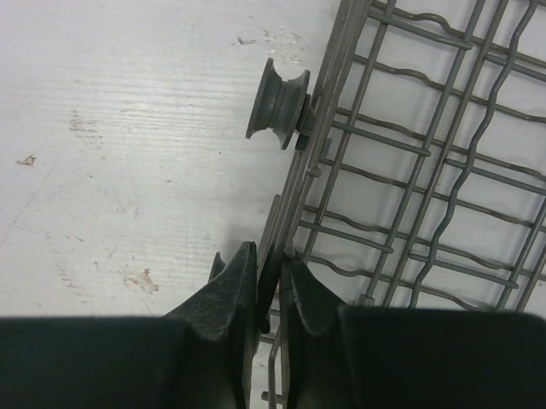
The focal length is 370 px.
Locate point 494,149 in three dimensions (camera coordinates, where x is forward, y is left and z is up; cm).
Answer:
(21.4, -12.9, 3.2)

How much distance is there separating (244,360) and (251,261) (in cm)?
3.9

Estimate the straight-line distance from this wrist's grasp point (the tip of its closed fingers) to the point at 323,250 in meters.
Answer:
0.084

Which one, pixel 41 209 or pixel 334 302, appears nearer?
pixel 334 302

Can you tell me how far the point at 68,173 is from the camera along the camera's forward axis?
8.38 inches

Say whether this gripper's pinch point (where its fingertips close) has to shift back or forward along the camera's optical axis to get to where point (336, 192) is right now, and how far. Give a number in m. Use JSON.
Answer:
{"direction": "forward", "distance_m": 0.070}

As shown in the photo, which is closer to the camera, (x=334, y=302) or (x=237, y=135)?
(x=334, y=302)

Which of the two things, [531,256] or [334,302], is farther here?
[531,256]

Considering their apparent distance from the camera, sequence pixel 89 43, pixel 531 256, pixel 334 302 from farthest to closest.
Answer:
pixel 531 256 → pixel 89 43 → pixel 334 302

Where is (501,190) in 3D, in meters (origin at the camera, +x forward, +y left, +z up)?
(0.218, -0.136, 0.008)

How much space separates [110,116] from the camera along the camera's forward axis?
0.678ft

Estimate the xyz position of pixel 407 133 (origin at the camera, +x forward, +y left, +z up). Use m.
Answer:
(0.211, -0.077, 0.041)

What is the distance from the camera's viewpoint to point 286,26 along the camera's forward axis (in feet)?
0.653

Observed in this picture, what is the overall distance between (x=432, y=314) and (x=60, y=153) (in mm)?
226

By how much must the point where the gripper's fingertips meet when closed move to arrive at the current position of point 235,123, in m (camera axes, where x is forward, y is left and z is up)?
(0.060, 0.019, 0.064)

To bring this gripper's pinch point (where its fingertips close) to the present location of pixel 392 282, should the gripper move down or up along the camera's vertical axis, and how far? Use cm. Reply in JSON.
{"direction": "down", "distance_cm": 3.0}

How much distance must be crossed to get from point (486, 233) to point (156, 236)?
0.654 ft

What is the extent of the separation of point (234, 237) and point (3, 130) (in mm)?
143

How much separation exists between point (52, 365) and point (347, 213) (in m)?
0.201

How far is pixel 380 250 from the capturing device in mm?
226

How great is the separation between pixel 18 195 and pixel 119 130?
0.238 ft

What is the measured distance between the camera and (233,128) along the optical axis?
0.210m

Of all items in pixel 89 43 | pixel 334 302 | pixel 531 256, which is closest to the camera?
pixel 334 302

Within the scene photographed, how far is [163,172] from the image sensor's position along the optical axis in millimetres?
214

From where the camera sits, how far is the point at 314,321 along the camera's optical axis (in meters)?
0.072

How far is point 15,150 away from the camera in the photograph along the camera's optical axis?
20.9 centimetres

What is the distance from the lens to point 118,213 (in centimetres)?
21.9
